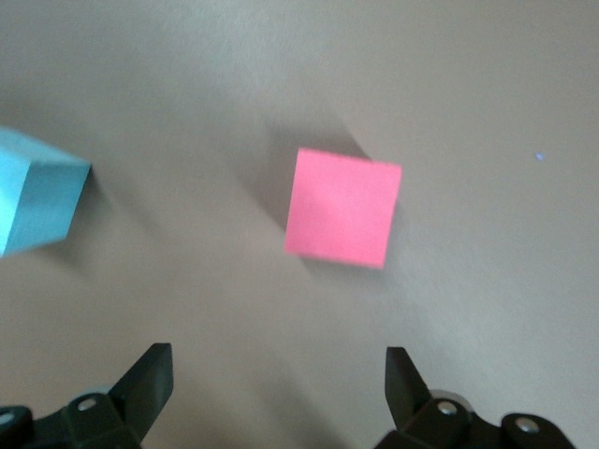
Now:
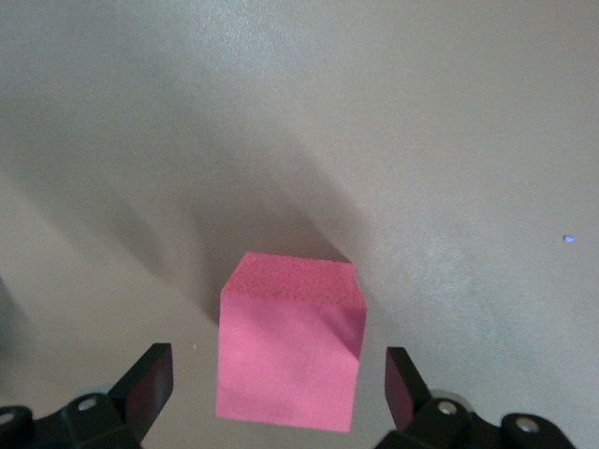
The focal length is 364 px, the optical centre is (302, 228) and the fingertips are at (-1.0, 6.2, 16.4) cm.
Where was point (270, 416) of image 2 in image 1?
[325, 252]
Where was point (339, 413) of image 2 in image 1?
[376, 251]
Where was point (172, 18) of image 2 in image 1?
out of view
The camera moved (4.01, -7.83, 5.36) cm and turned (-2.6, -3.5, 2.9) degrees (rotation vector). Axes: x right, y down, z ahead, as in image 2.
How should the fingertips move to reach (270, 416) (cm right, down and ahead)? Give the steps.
Same point in image 1: (325, 252)
Lens distortion: small
Without the rotation = (325, 252) rotated by (2.6, 3.5, -2.9) degrees = (348, 234)
Disparity in y = 234 − 416 = -182 px
Pixels from centre = 234 − 228 = 6 px
Depth = (focal length × move down − pixels from centre × move ahead) / disparity = (364 × (-7.83) − 6 × 5.36) / (-182) = (-2850.12 − 32.16) / (-182) = -2882.28 / (-182) = 15.8 cm
Right of the camera = (x − centre x) × depth / focal length = (270 − 302) × 15.8 / 364 = -1.4 cm
Down from the camera = (y − centre y) × depth / focal length = (416 − 228) × 15.8 / 364 = 8.2 cm
Offset = (right, down, depth) − fingertips = (-1.4, 8.2, 15.8) − (-1.0, 6.2, 16.4) = (-0.4, 2.0, -0.6) cm
Between the fingers? no
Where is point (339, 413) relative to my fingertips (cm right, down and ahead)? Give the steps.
Same point in image 1: (376, 251)
Lens distortion: small
Without the rotation = (376, 251) rotated by (2.6, 3.5, -2.9) degrees = (400, 230)
Disparity in y = 230 − 413 = -183 px
Pixels from centre = 230 − 228 = 2 px
Depth = (focal length × move down − pixels from centre × move ahead) / disparity = (364 × (-7.83) − 2 × 5.36) / (-183) = (-2850.12 − 10.72) / (-183) = -2860.84 / (-183) = 15.6 cm
Right of the camera = (x − centre x) × depth / focal length = (339 − 302) × 15.6 / 364 = 1.6 cm
Down from the camera = (y − centre y) × depth / focal length = (413 − 228) × 15.6 / 364 = 7.9 cm
Offset = (right, down, depth) − fingertips = (1.6, 7.9, 15.6) − (-1.0, 6.2, 16.4) = (2.6, 1.7, -0.8) cm
Between the fingers? maybe
